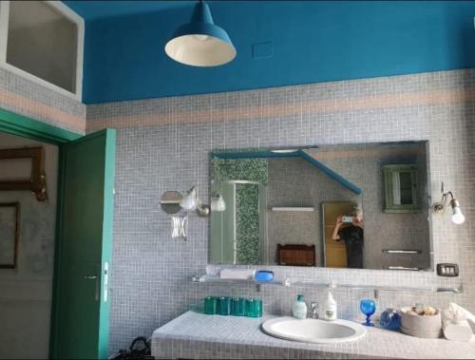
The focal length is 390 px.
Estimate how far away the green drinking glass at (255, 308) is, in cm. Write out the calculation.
Endpoints: (254, 298), (254, 317)
Physical size ≈ 10.8 cm
Size in the image = 317 − 298 = 19 px
Depth = focal length × physical size / size in the image = 390 × 10.8 / 19 = 221.7 cm
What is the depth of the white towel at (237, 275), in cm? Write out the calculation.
Endpoints: (219, 274), (254, 275)
Physical size ≈ 20.2 cm
Size in the image = √((254 − 219)² + (275 − 274)²) = 35 px
Depth = focal length × physical size / size in the image = 390 × 20.2 / 35 = 225.1 cm
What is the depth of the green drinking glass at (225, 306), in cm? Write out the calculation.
Endpoints: (224, 296), (224, 315)
Physical size ≈ 11.0 cm
Size in the image = 315 − 296 = 19 px
Depth = focal length × physical size / size in the image = 390 × 11.0 / 19 = 225.8 cm
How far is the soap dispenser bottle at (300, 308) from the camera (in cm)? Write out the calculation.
Endpoints: (299, 294), (299, 318)
Physical size ≈ 13.4 cm
Size in the image = 318 − 294 = 24 px
Depth = focal length × physical size / size in the image = 390 × 13.4 / 24 = 217.8 cm
